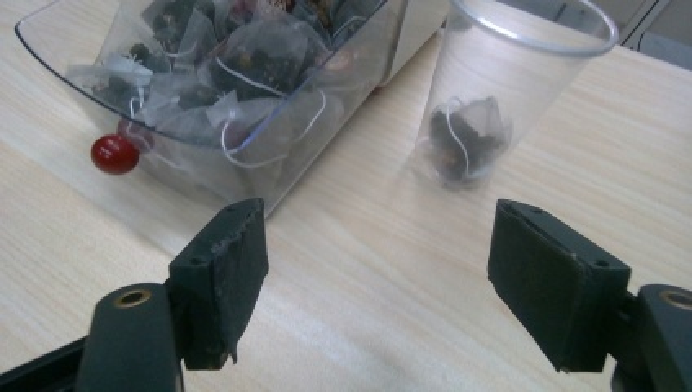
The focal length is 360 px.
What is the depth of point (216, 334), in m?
0.07
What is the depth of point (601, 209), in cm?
21.0
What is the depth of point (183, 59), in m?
0.19
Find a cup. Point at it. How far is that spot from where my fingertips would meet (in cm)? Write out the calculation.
Where the fingertips would meet: at (373, 216), depth ≈ 11.2 cm
Cup: at (519, 44), depth ≈ 12.5 cm
Ahead = object depth − fingertip depth = 12.5 − 11.2 = 1.3 cm
Right of the fingertips ≈ 5.3 cm
Down from the fingertips ≈ -6.0 cm
Straight-line distance = √(ahead² + right² + down²) = √(1.3² + 5.3² + (-6.0)²) = 8.1 cm
